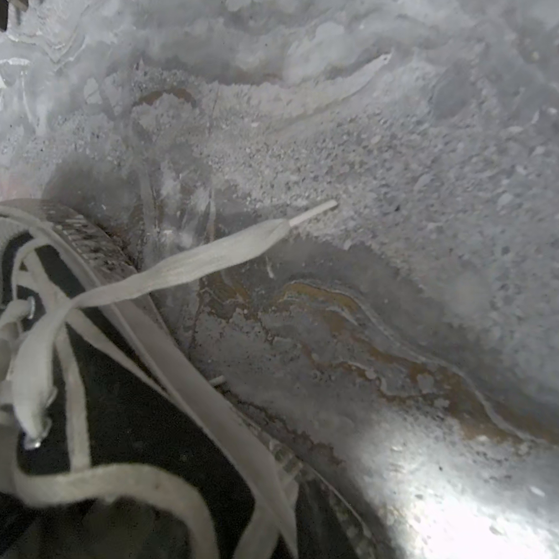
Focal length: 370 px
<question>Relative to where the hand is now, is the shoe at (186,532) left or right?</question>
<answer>It's left for the shoe at (186,532).</answer>
